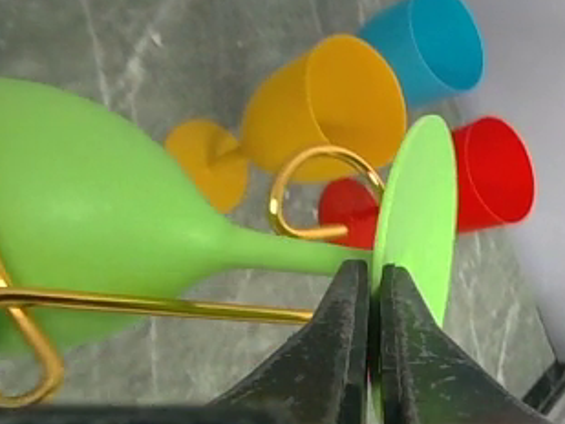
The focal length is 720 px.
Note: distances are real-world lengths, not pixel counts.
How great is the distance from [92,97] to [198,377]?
20.4cm

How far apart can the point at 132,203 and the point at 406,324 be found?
94mm

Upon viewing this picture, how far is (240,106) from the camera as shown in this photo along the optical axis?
1.912 feet

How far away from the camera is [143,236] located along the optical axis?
0.582 feet

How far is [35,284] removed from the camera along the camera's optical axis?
0.176 metres

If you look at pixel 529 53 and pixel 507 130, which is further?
pixel 529 53

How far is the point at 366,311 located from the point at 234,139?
1.514 ft

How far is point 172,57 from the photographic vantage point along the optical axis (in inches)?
21.74

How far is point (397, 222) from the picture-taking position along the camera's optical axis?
0.153 m

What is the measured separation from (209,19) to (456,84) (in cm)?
20.5

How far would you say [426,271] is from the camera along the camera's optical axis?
0.179 m

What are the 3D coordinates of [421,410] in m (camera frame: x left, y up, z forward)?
(-0.015, -0.021, 0.075)

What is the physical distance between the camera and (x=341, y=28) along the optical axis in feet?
2.223

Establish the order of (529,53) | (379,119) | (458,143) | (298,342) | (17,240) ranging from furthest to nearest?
(529,53)
(458,143)
(379,119)
(17,240)
(298,342)

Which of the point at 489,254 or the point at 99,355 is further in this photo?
the point at 489,254

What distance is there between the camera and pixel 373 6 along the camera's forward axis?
2.356 feet

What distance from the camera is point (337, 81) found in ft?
1.538

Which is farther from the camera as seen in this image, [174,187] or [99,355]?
[99,355]

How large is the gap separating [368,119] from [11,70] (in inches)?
8.95

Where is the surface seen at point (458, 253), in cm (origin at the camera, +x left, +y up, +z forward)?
(-18.0, -4.2, 71.9)

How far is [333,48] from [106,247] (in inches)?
11.45

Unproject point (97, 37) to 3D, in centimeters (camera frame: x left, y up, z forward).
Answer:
(12.7, 12.2, 51.6)

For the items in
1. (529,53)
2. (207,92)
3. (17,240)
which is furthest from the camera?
(529,53)
